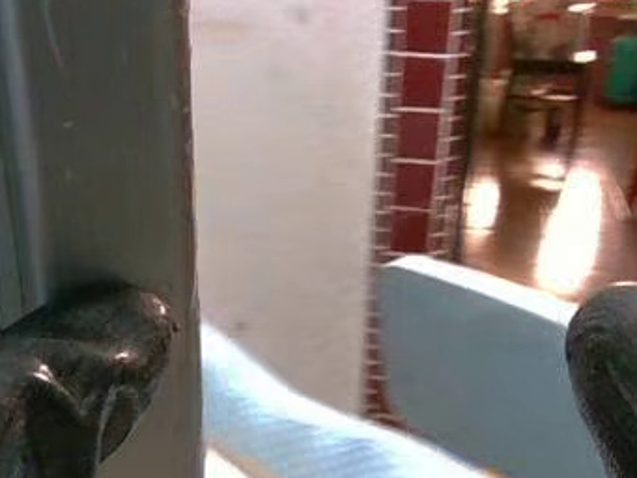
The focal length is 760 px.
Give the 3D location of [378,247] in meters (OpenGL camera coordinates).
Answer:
(0.063, -0.011, -0.826)

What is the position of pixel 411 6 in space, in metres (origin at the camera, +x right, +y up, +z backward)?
(0.086, 0.218, -0.732)

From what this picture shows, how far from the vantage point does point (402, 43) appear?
74.8 cm

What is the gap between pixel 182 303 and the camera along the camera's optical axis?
108mm

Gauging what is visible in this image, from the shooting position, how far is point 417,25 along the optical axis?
0.735 metres

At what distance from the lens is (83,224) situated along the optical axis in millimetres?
94

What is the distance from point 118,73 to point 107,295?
1.08 inches

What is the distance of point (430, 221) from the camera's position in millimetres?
789

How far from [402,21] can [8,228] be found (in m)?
0.692

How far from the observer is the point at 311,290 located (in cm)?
87.5

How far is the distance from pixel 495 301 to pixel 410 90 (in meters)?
0.240

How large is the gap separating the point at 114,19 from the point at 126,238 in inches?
1.07

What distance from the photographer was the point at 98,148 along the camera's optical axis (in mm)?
94

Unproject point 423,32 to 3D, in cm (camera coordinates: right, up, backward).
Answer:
(9.7, 19.4, -73.5)

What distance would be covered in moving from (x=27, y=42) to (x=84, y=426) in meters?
0.044

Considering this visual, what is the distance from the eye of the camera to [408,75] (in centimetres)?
75.3

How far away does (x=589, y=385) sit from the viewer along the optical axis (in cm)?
9.3
